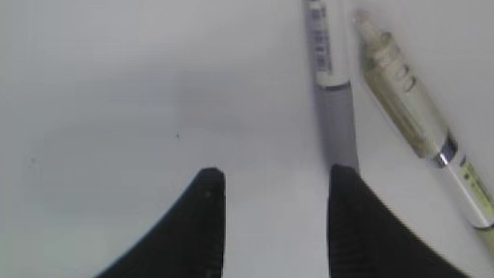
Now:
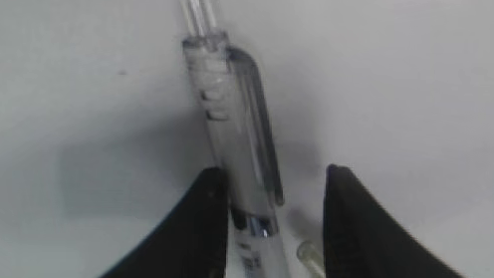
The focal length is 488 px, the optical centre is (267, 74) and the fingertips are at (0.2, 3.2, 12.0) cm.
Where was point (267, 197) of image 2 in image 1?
out of view
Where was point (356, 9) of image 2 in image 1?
out of view
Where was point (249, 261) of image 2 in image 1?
[317, 12]
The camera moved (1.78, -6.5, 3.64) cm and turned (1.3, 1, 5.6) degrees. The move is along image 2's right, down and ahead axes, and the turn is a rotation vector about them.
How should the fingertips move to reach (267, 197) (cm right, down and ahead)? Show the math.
Match in image 1: out of view, so can't triangulate
Estimated depth ≈ 12.2 cm
Right of the camera = (x − centre x) × depth ÷ focal length = (267 − 267) × 12.2 ÷ 488 = 0.0 cm
Down from the camera = (y − centre y) × depth ÷ focal length = (197 − 74) × 12.2 ÷ 488 = 3.1 cm
Offset = (right, down, depth) − fingertips = (0.0, 3.1, 12.2) − (0.2, 3.2, 12.0) = (-0.2, -0.1, 0.2) cm
Between the fingers? yes
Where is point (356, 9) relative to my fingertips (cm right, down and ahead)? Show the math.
Match in image 1: out of view, so can't triangulate
Estimated depth ≈ 12.0 cm
Right of the camera = (x − centre x) × depth ÷ focal length = (356 − 267) × 12.0 ÷ 488 = 2.2 cm
Down from the camera = (y − centre y) × depth ÷ focal length = (9 − 74) × 12.0 ÷ 488 = -1.6 cm
Offset = (right, down, depth) − fingertips = (2.2, -1.6, 12.0) − (0.2, 3.2, 12.0) = (2.0, -4.8, 0.0) cm
Between the fingers? no
